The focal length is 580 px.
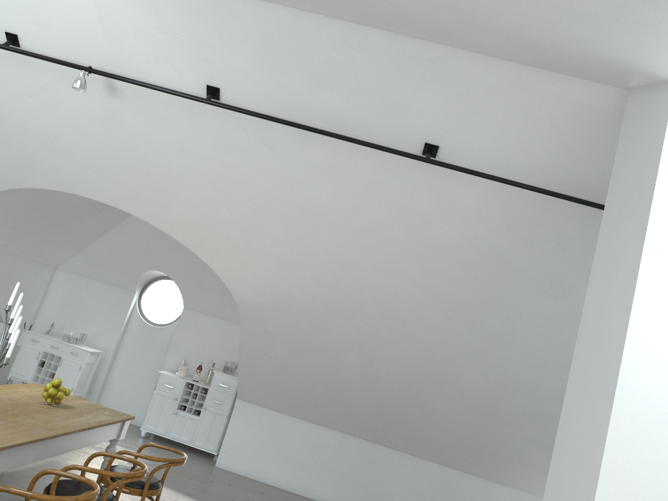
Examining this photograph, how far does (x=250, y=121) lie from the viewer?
196 inches

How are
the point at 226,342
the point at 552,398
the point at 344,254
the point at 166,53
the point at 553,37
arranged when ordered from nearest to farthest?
the point at 553,37
the point at 166,53
the point at 344,254
the point at 552,398
the point at 226,342

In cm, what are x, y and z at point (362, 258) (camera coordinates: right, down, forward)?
(28, 24, 565)

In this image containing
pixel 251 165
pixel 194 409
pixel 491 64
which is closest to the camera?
pixel 491 64

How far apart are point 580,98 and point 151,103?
3.54 metres

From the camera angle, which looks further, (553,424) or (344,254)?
(553,424)

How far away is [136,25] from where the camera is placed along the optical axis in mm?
4693

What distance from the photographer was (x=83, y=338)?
47.4 meters

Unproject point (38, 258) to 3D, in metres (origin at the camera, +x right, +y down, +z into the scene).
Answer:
(-4.36, 0.37, 8.51)

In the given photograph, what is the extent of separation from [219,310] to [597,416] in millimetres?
6560

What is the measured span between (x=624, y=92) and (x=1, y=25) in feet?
16.7

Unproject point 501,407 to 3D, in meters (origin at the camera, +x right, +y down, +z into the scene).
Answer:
(1.89, 1.97, 6.53)

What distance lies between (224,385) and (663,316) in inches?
249

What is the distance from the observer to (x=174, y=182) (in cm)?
568

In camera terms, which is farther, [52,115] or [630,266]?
[52,115]

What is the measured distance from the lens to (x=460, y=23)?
3.23 metres

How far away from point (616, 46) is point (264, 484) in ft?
22.2

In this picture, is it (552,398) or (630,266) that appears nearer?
(630,266)

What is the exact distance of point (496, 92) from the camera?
168 inches

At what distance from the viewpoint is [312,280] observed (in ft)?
19.8

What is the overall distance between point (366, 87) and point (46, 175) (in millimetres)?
3683

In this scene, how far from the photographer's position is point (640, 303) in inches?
117

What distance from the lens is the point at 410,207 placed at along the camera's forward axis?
202 inches
